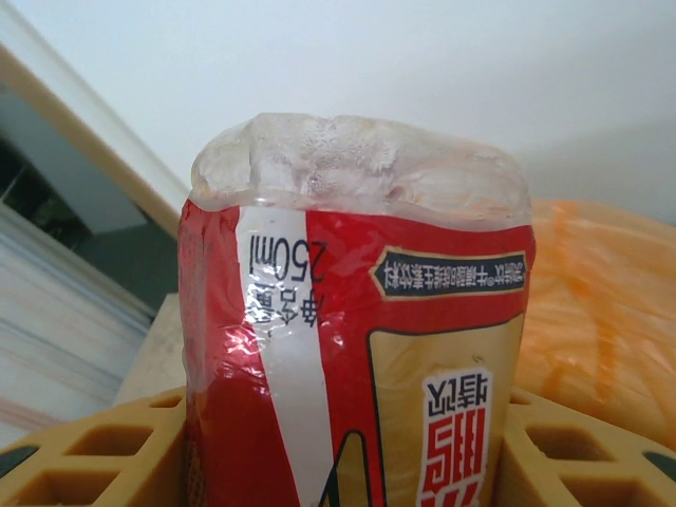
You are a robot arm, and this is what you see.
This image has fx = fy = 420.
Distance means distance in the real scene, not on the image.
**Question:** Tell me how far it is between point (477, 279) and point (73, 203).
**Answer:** 381.6 cm

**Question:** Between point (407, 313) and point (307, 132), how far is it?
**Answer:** 3.2 cm

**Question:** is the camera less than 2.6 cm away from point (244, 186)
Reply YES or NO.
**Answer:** NO

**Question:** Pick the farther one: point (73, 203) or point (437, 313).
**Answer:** point (73, 203)

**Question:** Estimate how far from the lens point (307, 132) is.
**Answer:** 6.7 cm

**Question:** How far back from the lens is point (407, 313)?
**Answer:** 6.0 cm

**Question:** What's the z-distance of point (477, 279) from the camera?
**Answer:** 6.6 cm

